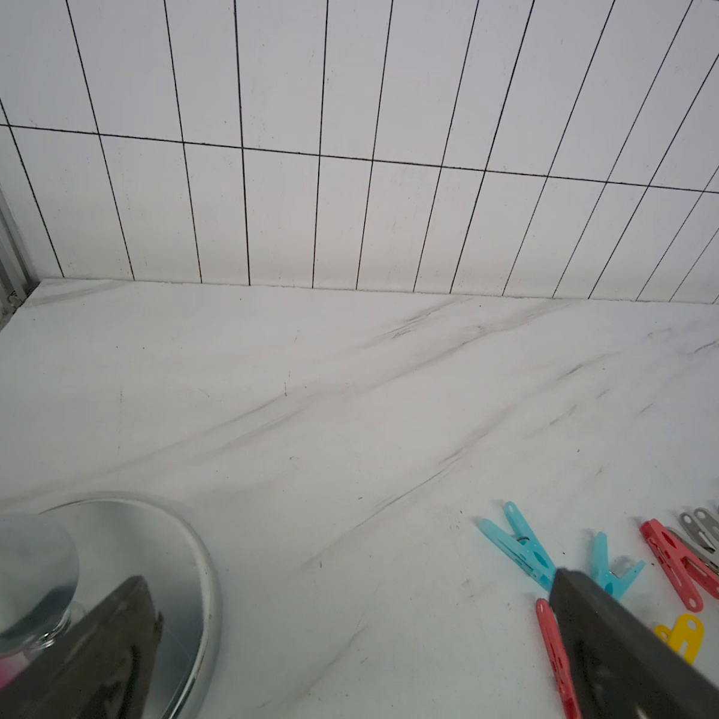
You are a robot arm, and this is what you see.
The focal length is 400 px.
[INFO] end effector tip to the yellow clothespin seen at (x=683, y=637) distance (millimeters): 269
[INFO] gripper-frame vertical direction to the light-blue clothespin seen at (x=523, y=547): down
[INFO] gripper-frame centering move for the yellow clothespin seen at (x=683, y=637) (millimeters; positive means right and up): [202, -159]
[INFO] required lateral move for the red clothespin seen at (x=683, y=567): right
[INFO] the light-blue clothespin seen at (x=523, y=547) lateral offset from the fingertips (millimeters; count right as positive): 118
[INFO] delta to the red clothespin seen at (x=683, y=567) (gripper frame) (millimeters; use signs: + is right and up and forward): [225, -149, 118]
